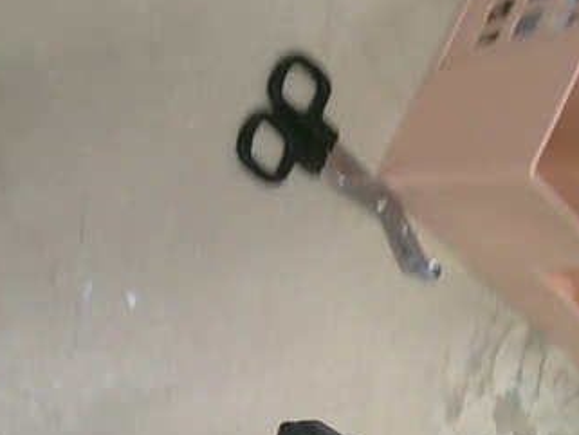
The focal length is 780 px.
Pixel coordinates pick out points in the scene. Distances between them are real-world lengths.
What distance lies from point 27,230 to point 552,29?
0.253 meters

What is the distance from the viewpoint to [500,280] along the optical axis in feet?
1.507

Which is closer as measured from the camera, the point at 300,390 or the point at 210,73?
the point at 210,73

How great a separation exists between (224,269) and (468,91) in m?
0.148

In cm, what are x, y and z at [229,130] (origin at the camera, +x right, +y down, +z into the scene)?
(-2.8, -3.9, 36.3)

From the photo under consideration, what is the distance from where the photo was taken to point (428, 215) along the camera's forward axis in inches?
16.76

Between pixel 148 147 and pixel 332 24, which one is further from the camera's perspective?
pixel 332 24

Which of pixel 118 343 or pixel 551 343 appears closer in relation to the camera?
pixel 118 343

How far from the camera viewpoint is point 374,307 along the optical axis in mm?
421

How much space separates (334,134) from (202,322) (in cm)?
11.4

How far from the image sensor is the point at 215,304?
1.179 feet

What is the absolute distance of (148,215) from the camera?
33.7 cm

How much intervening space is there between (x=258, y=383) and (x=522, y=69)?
187 mm

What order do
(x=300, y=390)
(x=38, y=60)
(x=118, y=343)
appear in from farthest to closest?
1. (x=300, y=390)
2. (x=118, y=343)
3. (x=38, y=60)

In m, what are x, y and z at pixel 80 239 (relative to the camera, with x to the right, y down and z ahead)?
(-0.087, 0.008, 0.317)

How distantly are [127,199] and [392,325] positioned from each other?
0.171 metres

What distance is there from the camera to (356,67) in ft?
1.345

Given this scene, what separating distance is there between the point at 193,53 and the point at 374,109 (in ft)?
0.353

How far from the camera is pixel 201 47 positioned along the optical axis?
0.354 meters

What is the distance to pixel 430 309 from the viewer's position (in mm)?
446

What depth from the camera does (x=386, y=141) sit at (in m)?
0.424

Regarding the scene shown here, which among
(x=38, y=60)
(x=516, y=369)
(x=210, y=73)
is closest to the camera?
(x=38, y=60)

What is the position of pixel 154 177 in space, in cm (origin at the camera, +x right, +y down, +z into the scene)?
(-5.9, -1.7, 33.9)
